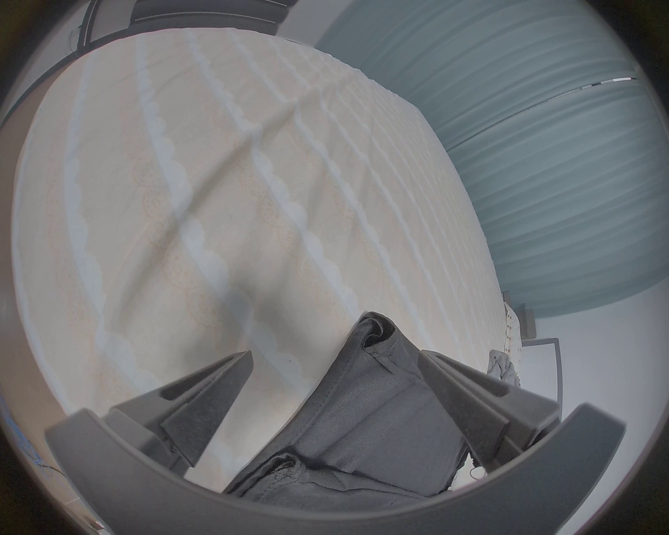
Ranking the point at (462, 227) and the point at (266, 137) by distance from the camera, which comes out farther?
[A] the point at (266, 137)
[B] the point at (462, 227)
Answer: B
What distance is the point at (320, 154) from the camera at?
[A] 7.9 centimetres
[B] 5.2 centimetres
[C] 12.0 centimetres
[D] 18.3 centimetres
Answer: D
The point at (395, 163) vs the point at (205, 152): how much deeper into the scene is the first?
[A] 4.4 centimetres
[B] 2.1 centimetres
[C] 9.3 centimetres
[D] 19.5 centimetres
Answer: D
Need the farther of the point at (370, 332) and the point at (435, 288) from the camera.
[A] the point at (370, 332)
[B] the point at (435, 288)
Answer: B
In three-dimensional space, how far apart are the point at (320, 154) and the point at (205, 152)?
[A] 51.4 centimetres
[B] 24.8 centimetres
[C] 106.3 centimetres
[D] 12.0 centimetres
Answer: D
